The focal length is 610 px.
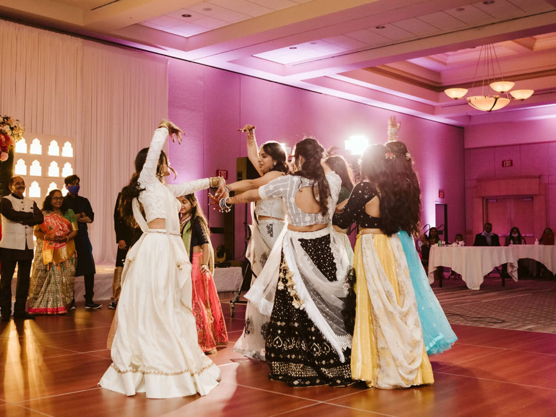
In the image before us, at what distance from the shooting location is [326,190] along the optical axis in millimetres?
3981

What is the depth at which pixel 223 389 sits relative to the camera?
371cm

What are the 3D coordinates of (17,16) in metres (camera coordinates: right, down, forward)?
(-3.77, -2.77, 8.79)

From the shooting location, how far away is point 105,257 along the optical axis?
9908 mm

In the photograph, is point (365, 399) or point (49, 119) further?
point (49, 119)

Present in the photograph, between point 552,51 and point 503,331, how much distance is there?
373 inches

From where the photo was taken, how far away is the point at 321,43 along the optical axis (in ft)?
35.6

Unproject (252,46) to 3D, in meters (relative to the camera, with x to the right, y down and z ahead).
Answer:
(-0.41, -2.67, 10.11)

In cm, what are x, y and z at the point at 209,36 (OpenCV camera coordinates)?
(-112, -282, 1003)

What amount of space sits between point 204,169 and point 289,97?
9.35ft

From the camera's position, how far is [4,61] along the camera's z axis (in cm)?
865

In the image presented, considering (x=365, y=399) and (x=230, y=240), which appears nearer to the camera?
(x=365, y=399)

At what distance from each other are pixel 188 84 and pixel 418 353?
27.4 feet

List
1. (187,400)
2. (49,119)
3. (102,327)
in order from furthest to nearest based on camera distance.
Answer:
(49,119)
(102,327)
(187,400)

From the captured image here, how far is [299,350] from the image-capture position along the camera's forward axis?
151 inches

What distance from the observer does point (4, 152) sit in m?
8.21

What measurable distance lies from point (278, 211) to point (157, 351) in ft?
5.56

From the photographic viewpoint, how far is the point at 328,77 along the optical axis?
13.1 metres

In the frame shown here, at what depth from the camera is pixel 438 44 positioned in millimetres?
10398

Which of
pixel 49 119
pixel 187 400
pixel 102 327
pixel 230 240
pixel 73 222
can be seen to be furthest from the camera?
pixel 230 240

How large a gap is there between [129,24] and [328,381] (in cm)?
689

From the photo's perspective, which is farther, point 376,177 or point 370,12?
point 370,12

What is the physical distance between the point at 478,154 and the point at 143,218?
15680 mm
